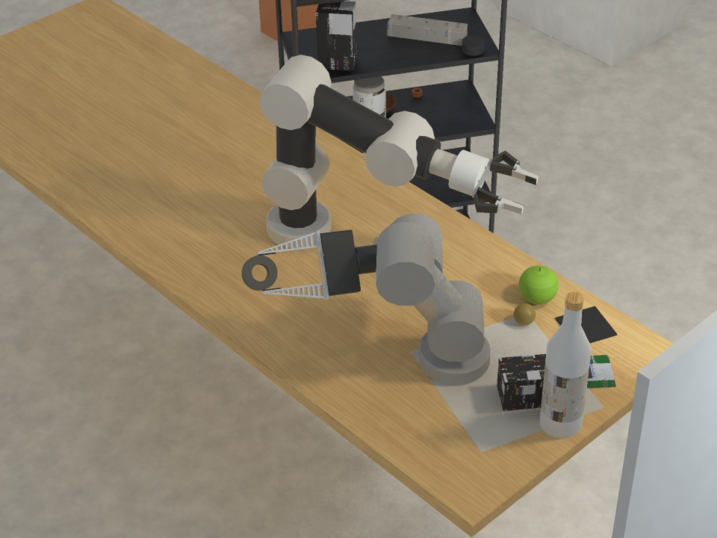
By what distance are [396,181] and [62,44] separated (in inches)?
48.55

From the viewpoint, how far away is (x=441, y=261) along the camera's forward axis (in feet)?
8.538

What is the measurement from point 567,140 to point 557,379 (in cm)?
210.6

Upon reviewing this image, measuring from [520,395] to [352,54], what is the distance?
3.992ft

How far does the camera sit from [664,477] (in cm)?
204.1

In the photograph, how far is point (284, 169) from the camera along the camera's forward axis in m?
2.823

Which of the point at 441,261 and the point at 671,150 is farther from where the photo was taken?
the point at 671,150

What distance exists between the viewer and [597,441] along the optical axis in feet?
11.361

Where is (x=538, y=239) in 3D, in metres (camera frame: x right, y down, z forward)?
(0.518, -0.085, 4.060)

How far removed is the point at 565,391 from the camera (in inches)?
96.30

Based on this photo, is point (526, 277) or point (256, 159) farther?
point (256, 159)

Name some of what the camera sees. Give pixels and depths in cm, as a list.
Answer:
- bottle (566, 373): 242.0 cm

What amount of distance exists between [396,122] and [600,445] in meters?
1.132

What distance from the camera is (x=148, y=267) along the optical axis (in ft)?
9.516

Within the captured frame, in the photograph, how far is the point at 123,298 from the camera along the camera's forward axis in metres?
3.894

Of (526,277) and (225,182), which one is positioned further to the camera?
(225,182)

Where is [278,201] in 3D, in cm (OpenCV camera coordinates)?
(-16.4, -13.8, 288.3)

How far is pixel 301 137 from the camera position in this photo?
278.7 cm
